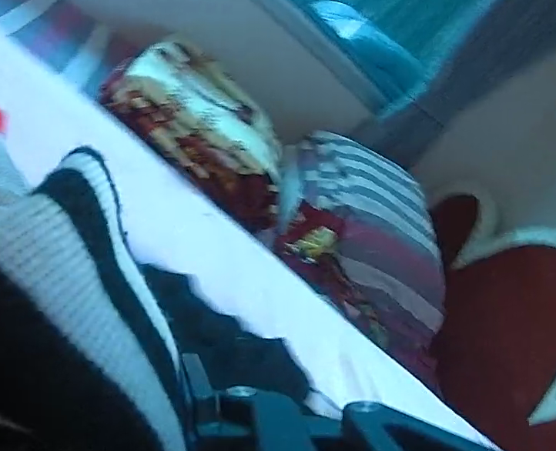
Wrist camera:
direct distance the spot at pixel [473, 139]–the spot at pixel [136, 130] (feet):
4.5
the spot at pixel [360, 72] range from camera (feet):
6.5
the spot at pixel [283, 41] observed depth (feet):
6.1
